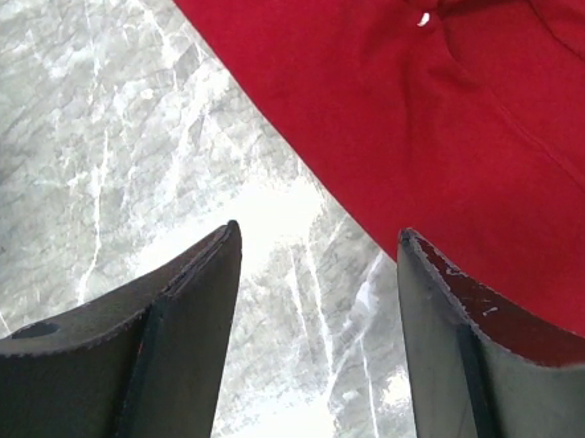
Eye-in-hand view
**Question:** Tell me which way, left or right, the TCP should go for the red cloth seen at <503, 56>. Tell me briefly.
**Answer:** Should be right.

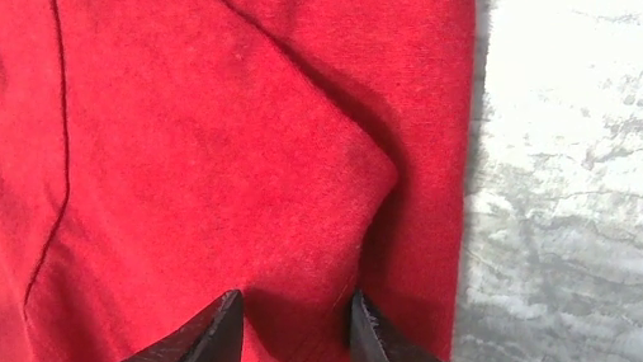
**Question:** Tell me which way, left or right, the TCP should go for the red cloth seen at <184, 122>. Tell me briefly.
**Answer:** Should be left.

